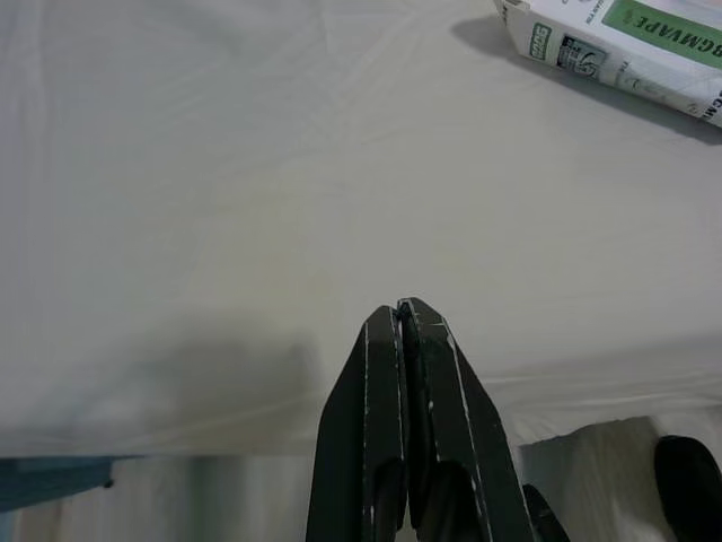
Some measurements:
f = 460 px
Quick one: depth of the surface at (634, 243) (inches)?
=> 8.5in
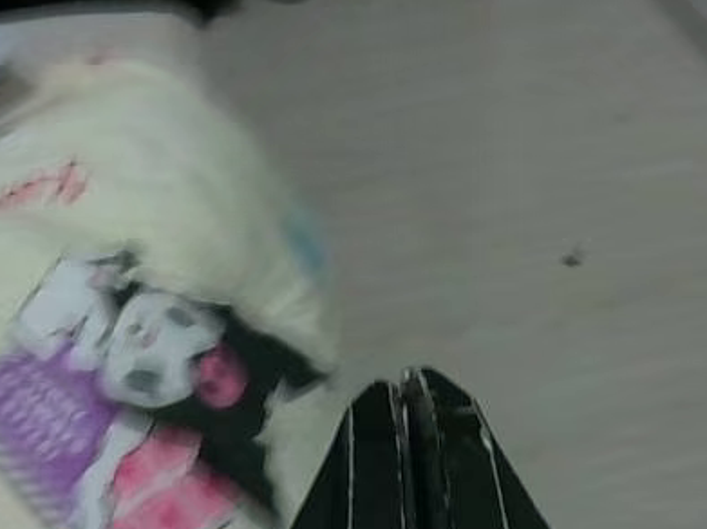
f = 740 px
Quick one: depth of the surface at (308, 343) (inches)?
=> 20.2in
